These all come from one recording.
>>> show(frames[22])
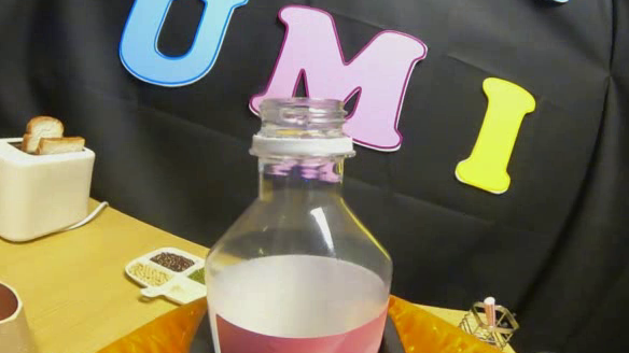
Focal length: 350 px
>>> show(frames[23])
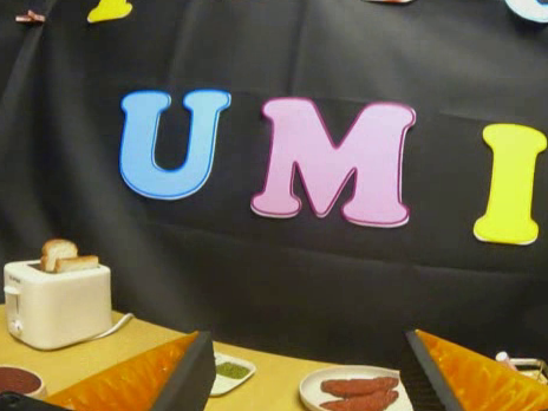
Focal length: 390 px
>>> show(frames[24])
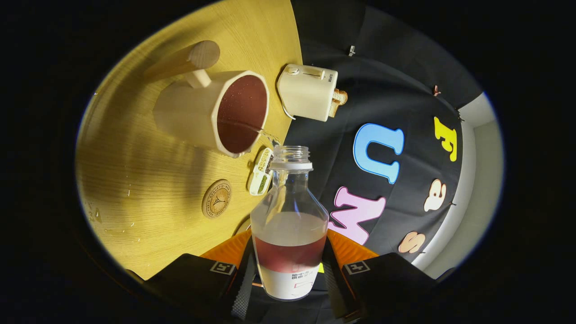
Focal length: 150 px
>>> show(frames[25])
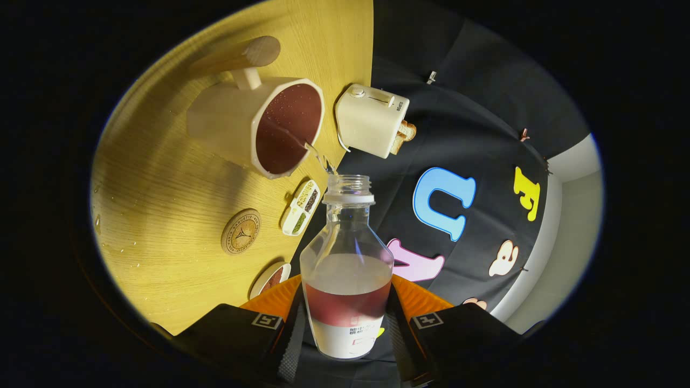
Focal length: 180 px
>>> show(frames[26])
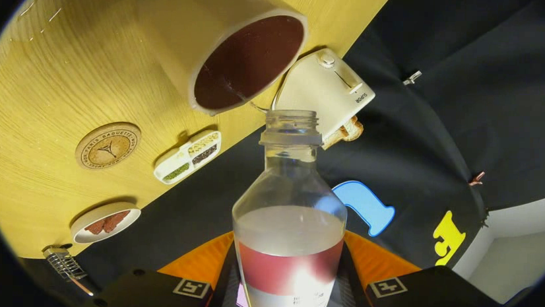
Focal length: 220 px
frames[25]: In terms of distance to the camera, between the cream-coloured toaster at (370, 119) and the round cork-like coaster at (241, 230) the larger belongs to the cream-coloured toaster.
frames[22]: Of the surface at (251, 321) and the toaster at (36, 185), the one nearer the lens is the surface at (251, 321).
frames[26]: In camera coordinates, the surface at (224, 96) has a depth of 12.6 cm.
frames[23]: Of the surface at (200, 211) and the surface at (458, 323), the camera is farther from the surface at (200, 211).
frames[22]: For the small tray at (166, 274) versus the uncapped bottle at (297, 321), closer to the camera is the uncapped bottle.
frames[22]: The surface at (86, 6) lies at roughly 73.8 cm from the camera.
